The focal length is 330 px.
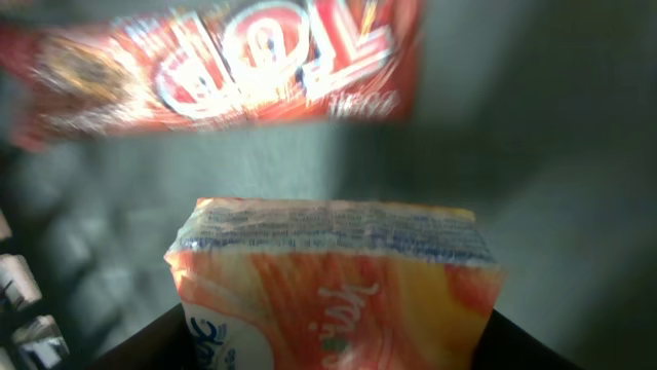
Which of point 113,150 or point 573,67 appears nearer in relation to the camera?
point 573,67

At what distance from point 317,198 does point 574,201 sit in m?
0.108

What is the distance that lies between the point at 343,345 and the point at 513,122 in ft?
0.372

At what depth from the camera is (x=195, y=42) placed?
0.122 metres

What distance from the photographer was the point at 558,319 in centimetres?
15.3

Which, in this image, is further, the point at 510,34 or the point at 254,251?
the point at 510,34

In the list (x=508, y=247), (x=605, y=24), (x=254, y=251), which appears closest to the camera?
(x=254, y=251)

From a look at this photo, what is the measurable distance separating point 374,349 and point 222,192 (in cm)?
11.2

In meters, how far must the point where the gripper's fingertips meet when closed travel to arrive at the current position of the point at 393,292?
0.040

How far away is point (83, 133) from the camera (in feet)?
0.490

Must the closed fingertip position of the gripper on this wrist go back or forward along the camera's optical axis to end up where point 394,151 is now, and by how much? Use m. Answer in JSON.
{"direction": "forward", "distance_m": 0.045}

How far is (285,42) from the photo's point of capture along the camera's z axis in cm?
11.8

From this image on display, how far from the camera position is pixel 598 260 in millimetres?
143

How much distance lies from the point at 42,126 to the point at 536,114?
0.211 metres

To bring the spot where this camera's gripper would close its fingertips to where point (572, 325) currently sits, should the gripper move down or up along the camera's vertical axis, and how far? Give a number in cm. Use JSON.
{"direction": "down", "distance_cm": 3.1}

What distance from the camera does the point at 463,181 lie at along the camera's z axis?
0.141 metres

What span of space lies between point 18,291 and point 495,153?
22.9cm

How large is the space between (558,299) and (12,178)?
264 millimetres

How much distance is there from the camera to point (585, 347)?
0.513ft

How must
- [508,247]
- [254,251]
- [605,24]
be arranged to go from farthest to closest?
[508,247], [605,24], [254,251]

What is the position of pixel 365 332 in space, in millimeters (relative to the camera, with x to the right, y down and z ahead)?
(7, 27, 62)

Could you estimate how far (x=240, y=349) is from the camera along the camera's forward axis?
0.212ft

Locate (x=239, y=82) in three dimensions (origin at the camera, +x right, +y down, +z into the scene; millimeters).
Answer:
(-34, -39, 125)

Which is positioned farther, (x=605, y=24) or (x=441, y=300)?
(x=605, y=24)

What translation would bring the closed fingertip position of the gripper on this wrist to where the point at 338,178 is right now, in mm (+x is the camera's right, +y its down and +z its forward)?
(4, -37, 51)

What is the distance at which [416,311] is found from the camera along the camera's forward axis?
61 mm

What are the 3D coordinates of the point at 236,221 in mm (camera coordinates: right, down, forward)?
(-19, 7, 66)
